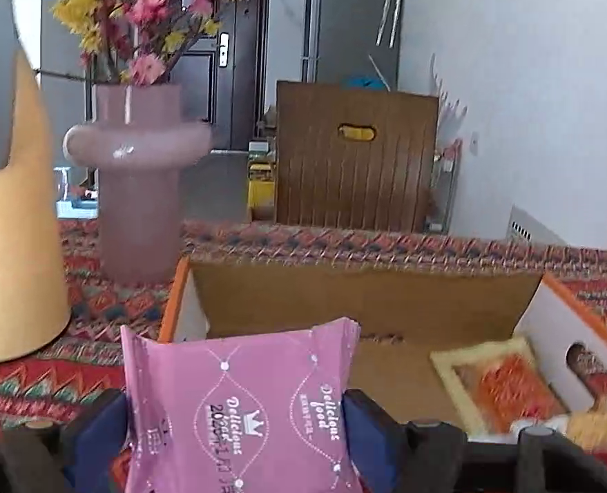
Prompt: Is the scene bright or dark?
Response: fairly bright

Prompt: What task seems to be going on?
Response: A gripper is moving a wrapped snack into or out of an open box.

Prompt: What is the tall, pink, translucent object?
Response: a vase

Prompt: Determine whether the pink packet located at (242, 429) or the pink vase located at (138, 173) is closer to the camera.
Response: pink packet

